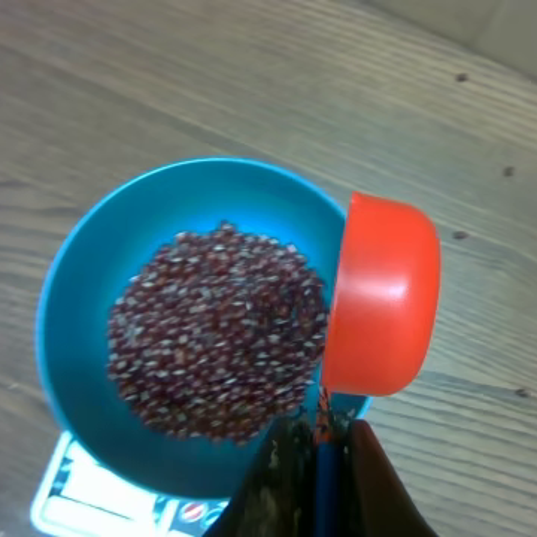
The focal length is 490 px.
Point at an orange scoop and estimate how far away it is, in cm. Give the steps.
Location: (388, 270)
Edges: (369, 394), (401, 203)
Size in the image = √((401 - 369)² + (394 - 203)²) = 194 px
True size ≈ 5.3 cm
Depth = focal length × true size / size in the image = 490 × 5.3 / 194 = 13.4 cm
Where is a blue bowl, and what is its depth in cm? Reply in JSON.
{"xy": [199, 193], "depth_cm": 27.3}
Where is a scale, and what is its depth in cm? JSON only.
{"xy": [90, 504], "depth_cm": 28.5}
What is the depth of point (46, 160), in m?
0.34
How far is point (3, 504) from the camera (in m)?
0.29
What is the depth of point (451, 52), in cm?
40.4
